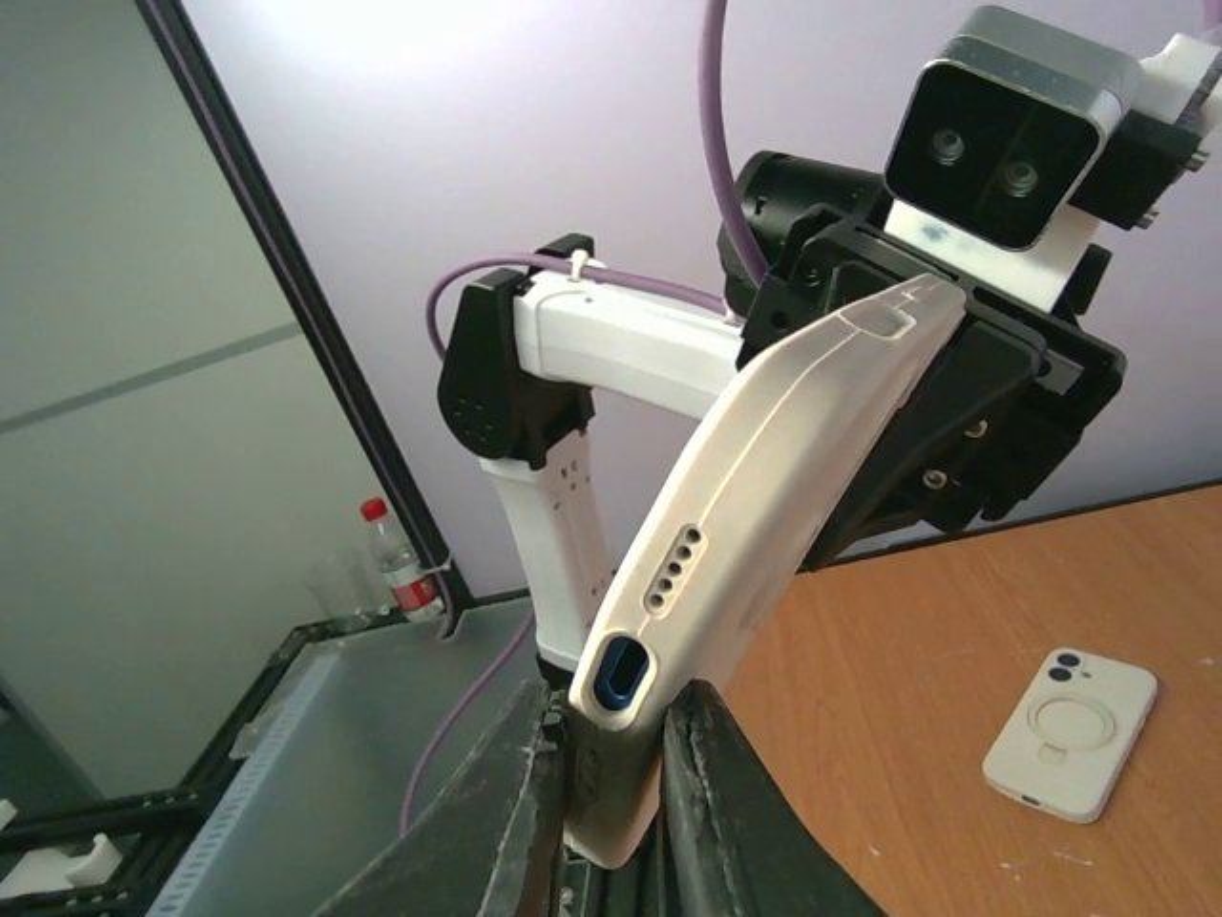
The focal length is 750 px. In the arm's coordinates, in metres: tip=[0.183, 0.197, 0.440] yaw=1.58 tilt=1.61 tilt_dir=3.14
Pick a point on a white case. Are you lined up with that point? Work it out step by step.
White case: at (770, 459)
Going straight down, the gripper lands at: (622, 709)
Gap right in the picture ≈ 0.026 m
Gap up in the picture ≈ 0.009 m
Picture right, in the arm's axes = (cos(yaw), sin(yaw)) = (cos(1.58), sin(1.58)) = (-0.009, 1.000)
Picture up, in the arm's axes = (-sin(yaw), cos(yaw)) = (-1.000, -0.009)
Move = gap right × picture right + gap up × picture up = 0.026 × (-0.009, 1.000) + 0.009 × (-1.000, -0.009) = (-0.009, 0.026) m
Goal = tip + move = (0.183, 0.197) + (-0.009, 0.026) = (0.174, 0.223) m
Distance to move = √((-0.009)² + 0.026²) = 0.028 m
Lined up (within 0.02 m)? 0.028 ≥ 0.02, so no
